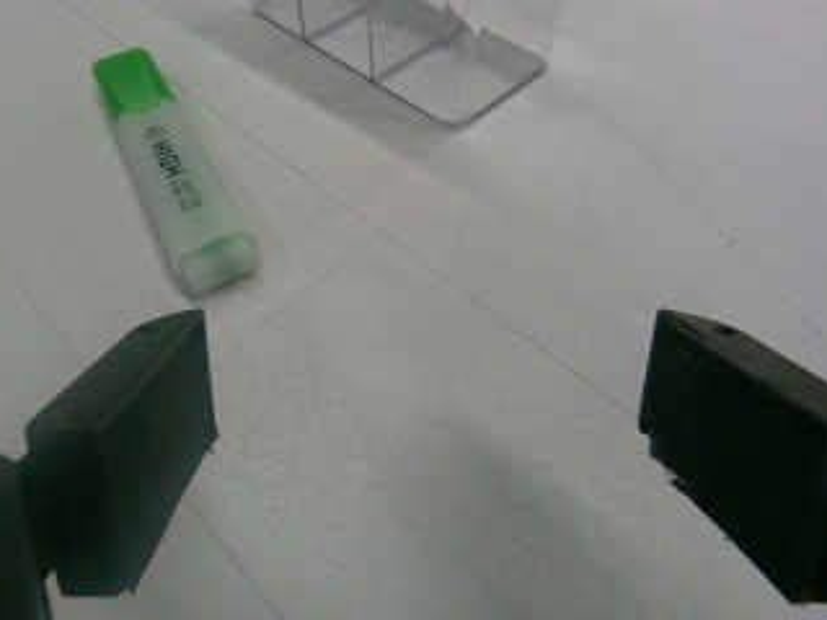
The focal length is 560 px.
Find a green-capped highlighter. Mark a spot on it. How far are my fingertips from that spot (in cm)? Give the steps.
Where the fingertips would meet: at (420, 342), depth ≈ 11.2 cm
Green-capped highlighter: at (208, 241), depth ≈ 16.2 cm
Forward = object depth − fingertip depth = 16.2 − 11.2 = 5.0 cm
Right of the fingertips ≈ -5.7 cm
Down from the fingertips ≈ -2.6 cm
Straight-line distance = √(forward² + right² + down²) = √(5.0² + (-5.7)² + (-2.6)²) = 8.0 cm
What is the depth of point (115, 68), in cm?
21.0
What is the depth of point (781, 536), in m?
0.069
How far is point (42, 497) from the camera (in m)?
0.063
